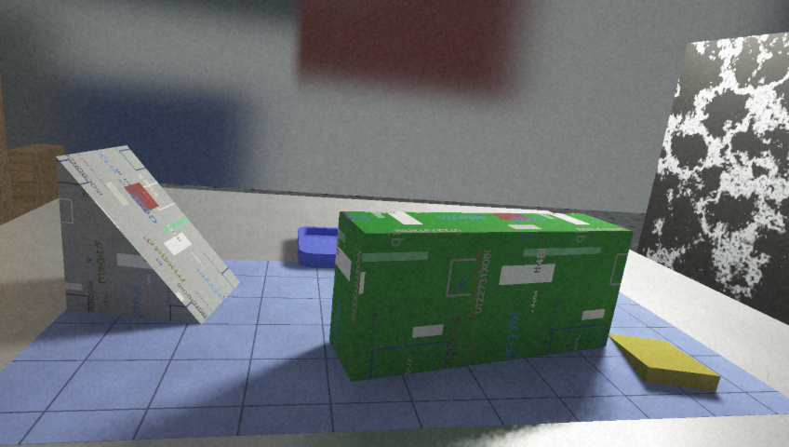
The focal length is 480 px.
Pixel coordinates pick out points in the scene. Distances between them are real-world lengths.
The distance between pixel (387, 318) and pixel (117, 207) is 19.0 cm.
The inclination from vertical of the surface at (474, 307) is 0°.
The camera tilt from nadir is 76°.
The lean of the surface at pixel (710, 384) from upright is 0°.
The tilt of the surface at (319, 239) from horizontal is 1°.
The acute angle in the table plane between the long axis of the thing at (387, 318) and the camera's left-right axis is 22°.
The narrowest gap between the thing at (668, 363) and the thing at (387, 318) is 0.9 cm.
